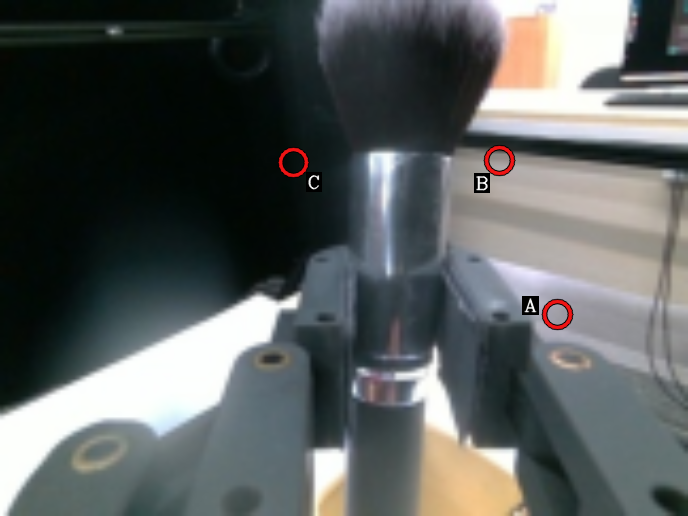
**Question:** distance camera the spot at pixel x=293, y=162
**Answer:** 4.9 feet

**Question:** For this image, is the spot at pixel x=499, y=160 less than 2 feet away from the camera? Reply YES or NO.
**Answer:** NO

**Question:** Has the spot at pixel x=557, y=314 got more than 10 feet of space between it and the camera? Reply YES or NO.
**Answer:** NO

